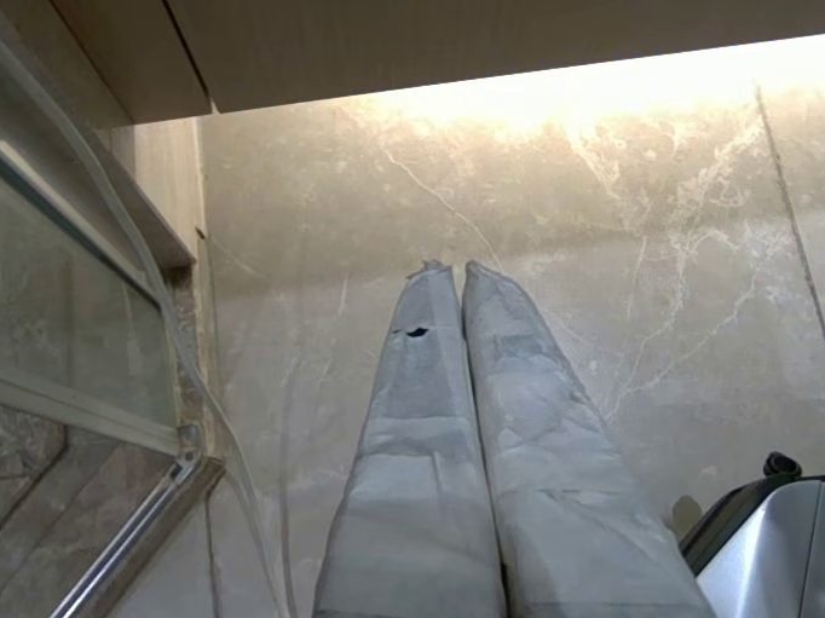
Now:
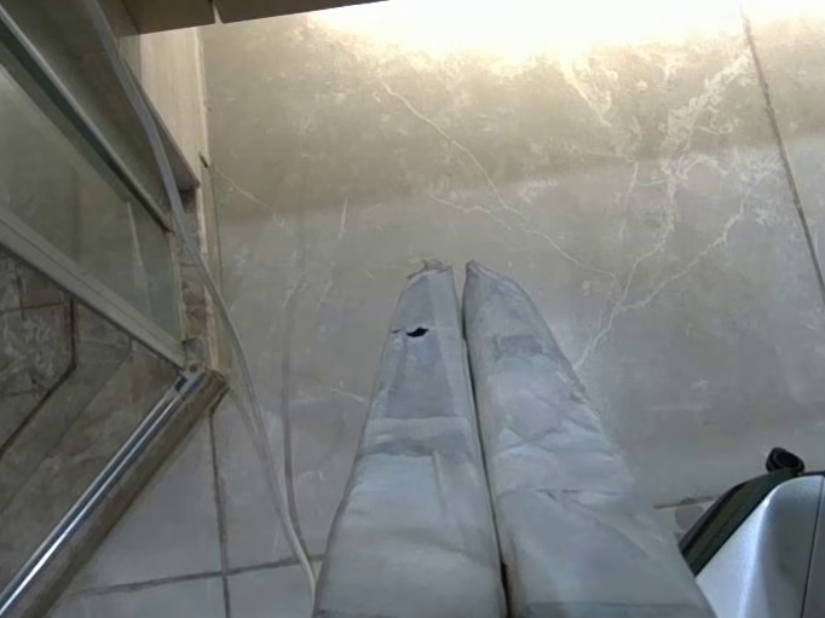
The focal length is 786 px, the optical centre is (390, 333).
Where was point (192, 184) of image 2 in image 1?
[188, 261]
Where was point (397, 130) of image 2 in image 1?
[399, 200]
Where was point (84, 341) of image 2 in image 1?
[76, 423]
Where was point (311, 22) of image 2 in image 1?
hidden
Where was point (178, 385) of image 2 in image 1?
[173, 473]
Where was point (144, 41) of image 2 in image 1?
[138, 130]
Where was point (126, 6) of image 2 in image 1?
[119, 102]
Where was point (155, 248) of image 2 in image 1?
[149, 327]
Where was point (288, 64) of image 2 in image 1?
[288, 130]
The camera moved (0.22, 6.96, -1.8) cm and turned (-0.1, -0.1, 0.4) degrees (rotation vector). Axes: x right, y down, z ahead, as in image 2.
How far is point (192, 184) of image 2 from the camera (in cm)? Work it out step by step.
Match in image 1: (188, 261)
Lens distortion: small
With the camera's turn undone = (188, 261) rotated by (0.1, 0.1, -0.4) degrees = (189, 261)
Parallax in y = 261 − 184 = 77 px
Pixels from centre = 261 − 333 = -72 px
Depth = (focal length × move down − pixels from centre × move ahead) / parallax = (786 × 6.96 − (-72) × (-1.8)) / 77 = (5470.56 − 129.6) / 77 = 5340.96 / 77 = 69.4 cm
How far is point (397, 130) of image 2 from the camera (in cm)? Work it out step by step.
Match in image 1: (399, 200)
Lens distortion: small
With the camera's turn undone = (399, 200) rotated by (0.1, 0.1, -0.4) degrees = (399, 199)
Parallax in y = 199 − 130 = 69 px
Pixels from centre = 199 − 333 = -134 px
Depth = (focal length × move down − pixels from centre × move ahead) / parallax = (786 × 6.96 − (-134) × (-1.8)) / 69 = (5470.56 − 241.2) / 69 = 5229.36 / 69 = 75.8 cm
